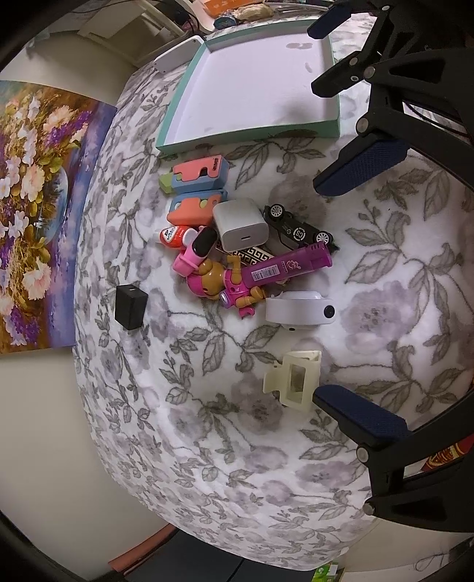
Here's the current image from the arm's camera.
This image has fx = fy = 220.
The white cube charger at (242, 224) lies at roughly 18.1 cm from the camera.
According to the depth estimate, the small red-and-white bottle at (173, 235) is 22.4 cm from the camera.
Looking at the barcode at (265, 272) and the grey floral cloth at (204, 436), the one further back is the grey floral cloth.
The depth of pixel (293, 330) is 20.6 cm.
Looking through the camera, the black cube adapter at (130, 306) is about 25.8 cm away.
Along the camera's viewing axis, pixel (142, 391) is 27.8 cm out.
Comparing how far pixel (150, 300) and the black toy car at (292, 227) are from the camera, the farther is pixel (150, 300).
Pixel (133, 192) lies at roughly 29.4 cm from the camera.
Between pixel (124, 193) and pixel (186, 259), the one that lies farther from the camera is pixel (124, 193).
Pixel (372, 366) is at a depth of 17.7 cm.
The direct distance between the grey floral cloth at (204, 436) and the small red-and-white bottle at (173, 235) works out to 25.8 cm.
